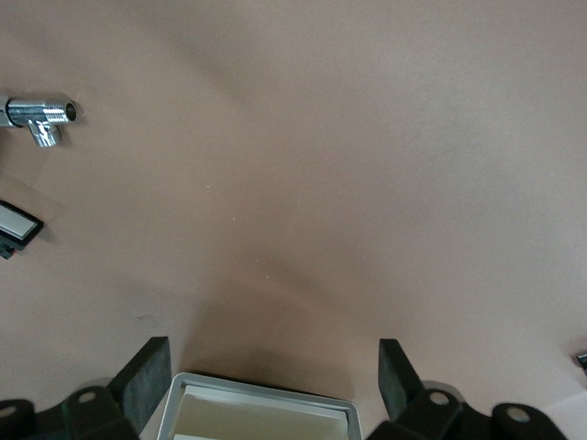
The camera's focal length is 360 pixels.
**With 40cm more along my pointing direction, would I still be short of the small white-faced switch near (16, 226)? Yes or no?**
no

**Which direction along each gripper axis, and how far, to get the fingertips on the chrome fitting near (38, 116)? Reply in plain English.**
The three-part move needed to put the fingertips on the chrome fitting near (38, 116) is 19.8cm to the left, 13.8cm up and 13.3cm forward.

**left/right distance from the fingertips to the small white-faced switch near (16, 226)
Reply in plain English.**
In the left-right direction, the small white-faced switch near (16, 226) is displaced from the claw by 26.7cm to the left.

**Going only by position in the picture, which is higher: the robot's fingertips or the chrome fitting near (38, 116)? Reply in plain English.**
In the picture, the chrome fitting near (38, 116) appears higher than the robot's fingertips.

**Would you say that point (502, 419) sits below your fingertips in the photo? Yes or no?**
Yes.

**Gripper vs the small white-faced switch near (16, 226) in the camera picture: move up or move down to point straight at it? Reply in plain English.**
To be aimed dead at the small white-faced switch near (16, 226), I should move in my camera view up.

